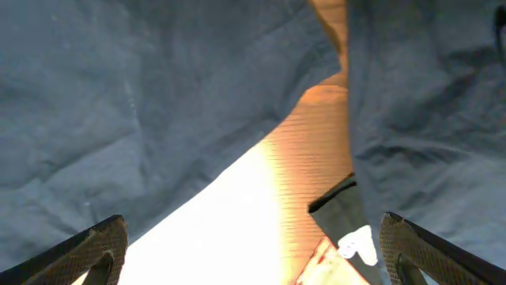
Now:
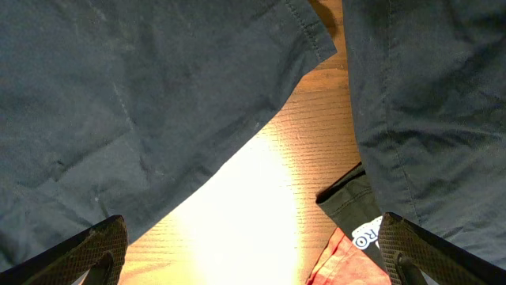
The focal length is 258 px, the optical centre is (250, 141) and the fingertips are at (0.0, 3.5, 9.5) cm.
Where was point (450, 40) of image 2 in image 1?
[433, 70]
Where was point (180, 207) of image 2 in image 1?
[174, 213]
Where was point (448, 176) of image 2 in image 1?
[428, 188]
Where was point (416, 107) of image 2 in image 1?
[404, 126]
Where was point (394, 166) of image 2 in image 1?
[383, 178]
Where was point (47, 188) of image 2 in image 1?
[31, 190]
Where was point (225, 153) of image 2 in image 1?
[227, 160]
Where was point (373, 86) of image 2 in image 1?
[371, 105]
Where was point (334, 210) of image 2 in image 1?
[325, 220]
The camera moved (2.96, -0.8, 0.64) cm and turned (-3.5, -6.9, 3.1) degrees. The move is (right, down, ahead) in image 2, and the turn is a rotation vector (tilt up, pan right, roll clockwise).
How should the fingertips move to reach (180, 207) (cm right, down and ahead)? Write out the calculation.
Same point in image 1: (174, 213)
Lens distortion: small
With the camera's turn undone = (174, 213) rotated by (3.5, 6.9, -3.1) degrees = (211, 198)
Parallax in x = 211 - 180 = 31 px
Pixels from centre = 211 - 250 = -39 px
Depth = (focal length * move right - pixels from centre * move ahead) / parallax = (258 * 2.96 - (-39) * 0.64) / 31 = (763.68 - (-24.96)) / 31 = 788.64 / 31 = 25.4 cm
Right of the camera = (x - centre x) * depth / focal length = (180 - 250) * 25.4 / 258 = -6.9 cm
Down from the camera = (y - centre y) * depth / focal length = (207 - 141) * 25.4 / 258 = 6.5 cm
From the fingertips = (right, down, depth) - fingertips = (-6.9, 6.5, 25.4) - (0.0, 3.5, 9.5) = (-6.9, 3.0, 15.9) cm
Between the fingers? no
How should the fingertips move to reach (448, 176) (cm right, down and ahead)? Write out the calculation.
Same point in image 1: (428, 188)
Lens distortion: small
With the camera's turn undone = (428, 188) rotated by (3.5, 6.9, -3.1) degrees = (479, 164)
Parallax in x = 479 - 448 = 31 px
Pixels from centre = 479 - 250 = 229 px
Depth = (focal length * move right - pixels from centre * move ahead) / parallax = (258 * 2.96 - 229 * 0.64) / 31 = (763.68 - 146.56) / 31 = 617.12 / 31 = 19.9 cm
Right of the camera ~ 15.5 cm
Down from the camera ~ 2.7 cm
From the fingertips = (right, down, depth) - fingertips = (15.5, 2.7, 19.9) - (0.0, 3.5, 9.5) = (15.5, -0.8, 10.4) cm
Between the fingers? no
